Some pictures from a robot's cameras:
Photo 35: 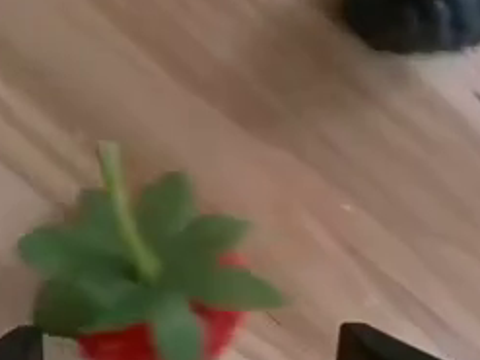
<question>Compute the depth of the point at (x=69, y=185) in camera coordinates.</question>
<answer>0.117 m</answer>
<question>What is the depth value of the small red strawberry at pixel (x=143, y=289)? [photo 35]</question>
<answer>0.116 m</answer>
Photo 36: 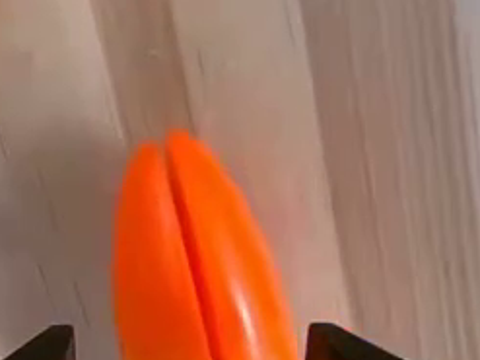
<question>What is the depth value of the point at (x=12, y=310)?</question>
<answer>0.150 m</answer>
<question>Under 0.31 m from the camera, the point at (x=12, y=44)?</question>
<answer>Yes</answer>
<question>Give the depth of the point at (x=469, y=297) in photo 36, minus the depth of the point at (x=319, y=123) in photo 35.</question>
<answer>0.039 m</answer>
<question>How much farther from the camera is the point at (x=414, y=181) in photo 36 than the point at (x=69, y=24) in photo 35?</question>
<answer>0.046 m</answer>
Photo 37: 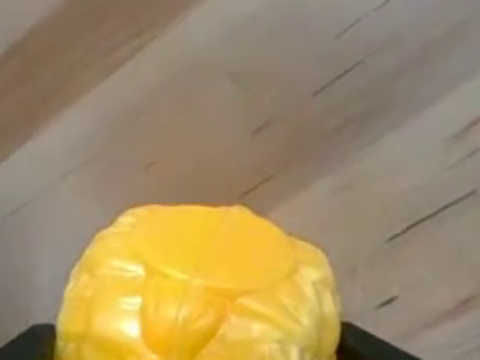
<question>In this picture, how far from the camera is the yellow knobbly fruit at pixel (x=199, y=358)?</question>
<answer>0.083 m</answer>
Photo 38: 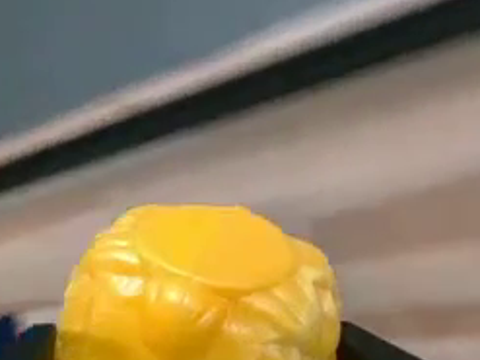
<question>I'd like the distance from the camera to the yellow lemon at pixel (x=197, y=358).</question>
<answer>0.083 m</answer>
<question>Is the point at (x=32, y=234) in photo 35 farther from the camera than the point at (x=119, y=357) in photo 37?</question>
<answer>Yes</answer>
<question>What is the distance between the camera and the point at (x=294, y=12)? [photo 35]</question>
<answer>0.120 m</answer>
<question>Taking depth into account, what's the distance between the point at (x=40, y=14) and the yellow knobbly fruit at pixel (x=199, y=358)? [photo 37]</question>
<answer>0.081 m</answer>
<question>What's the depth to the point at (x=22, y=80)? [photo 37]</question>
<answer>0.131 m</answer>
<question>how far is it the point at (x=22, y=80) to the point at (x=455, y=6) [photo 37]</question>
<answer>0.086 m</answer>
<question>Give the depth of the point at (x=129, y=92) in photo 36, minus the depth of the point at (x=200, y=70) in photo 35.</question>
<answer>0.025 m</answer>
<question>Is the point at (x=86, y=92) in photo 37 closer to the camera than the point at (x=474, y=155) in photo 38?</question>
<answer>Yes</answer>
